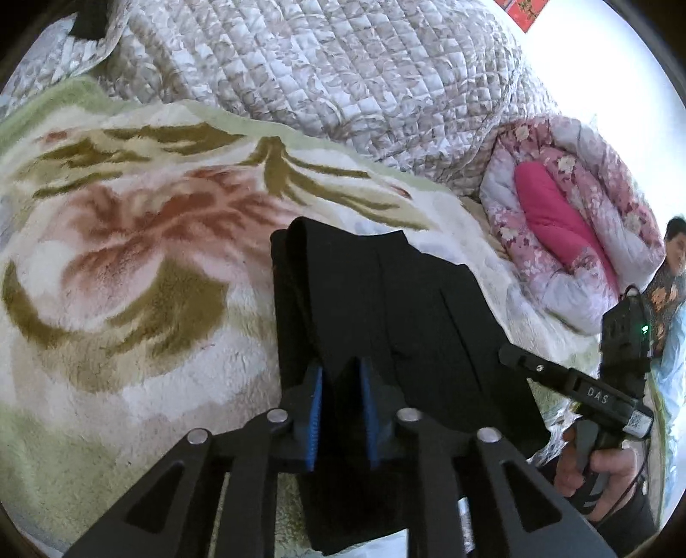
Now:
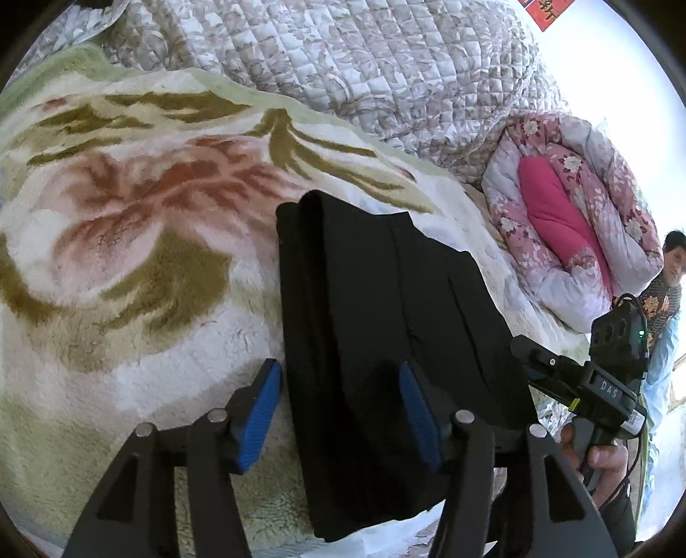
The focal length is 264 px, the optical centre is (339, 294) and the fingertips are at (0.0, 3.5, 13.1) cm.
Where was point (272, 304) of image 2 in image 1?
[268, 327]
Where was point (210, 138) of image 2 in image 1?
[207, 170]
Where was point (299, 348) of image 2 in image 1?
[291, 368]
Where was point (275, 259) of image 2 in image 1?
[270, 285]
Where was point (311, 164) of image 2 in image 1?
[305, 189]
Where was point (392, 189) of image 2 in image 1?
[387, 209]
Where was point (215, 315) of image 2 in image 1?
[213, 339]
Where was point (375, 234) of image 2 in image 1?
[357, 253]
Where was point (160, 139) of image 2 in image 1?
[158, 172]
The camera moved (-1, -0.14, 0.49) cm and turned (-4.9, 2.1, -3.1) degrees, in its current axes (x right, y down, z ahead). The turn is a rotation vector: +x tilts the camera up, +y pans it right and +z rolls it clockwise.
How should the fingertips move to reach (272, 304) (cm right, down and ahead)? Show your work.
In image 1: (268, 327)
Lens distortion: small
With the camera's turn undone = (268, 327) rotated by (4.9, -2.1, 3.1) degrees = (257, 300)
Parallax in x = 257 - 272 = -15 px
Pixels from centre = 257 - 339 = -82 px
Depth = (focal length · move right - pixels from centre · move ahead) / parallax = (264 · (-1) - (-82) · 0.49) / (-15) = (-264 - (-40.18)) / (-15) = -223.82 / (-15) = 14.9 cm
Right of the camera = (x - centre x) · depth / focal length = (272 - 339) · 14.9 / 264 = -3.8 cm
Down from the camera = (y - centre y) · depth / focal length = (304 - 294) · 14.9 / 264 = 0.6 cm
From the fingertips = (right, down, depth) - fingertips = (-3.8, 0.6, 14.9) - (0.0, 3.5, 13.1) = (-3.8, -2.9, 1.8) cm
Between the fingers? no
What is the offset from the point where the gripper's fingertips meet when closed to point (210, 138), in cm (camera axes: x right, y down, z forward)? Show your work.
In image 1: (207, 170)
Lens distortion: too large to triangulate
Depth by eye ≈ 19.8 cm
Right of the camera ≈ -12.3 cm
Down from the camera ≈ -14.9 cm
From the fingertips = (right, down, depth) - fingertips = (-12.3, -14.9, 19.8) - (0.0, 3.5, 13.1) = (-12.3, -18.4, 6.7) cm
Between the fingers? no
